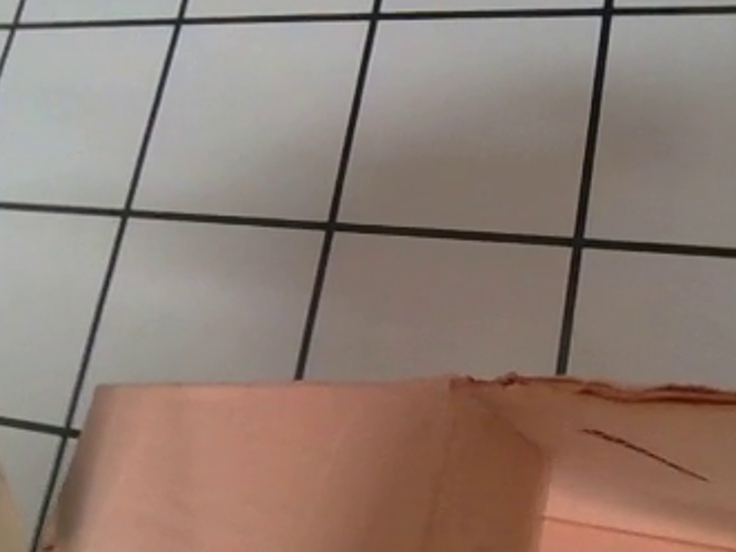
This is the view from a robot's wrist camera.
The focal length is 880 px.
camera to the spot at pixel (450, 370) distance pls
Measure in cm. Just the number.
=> 32.6
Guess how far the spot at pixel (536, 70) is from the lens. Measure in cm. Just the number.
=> 35.9
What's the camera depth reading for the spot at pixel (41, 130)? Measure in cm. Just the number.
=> 42.9
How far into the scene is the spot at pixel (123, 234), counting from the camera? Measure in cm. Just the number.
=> 39.2
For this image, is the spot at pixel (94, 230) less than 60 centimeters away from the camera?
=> yes
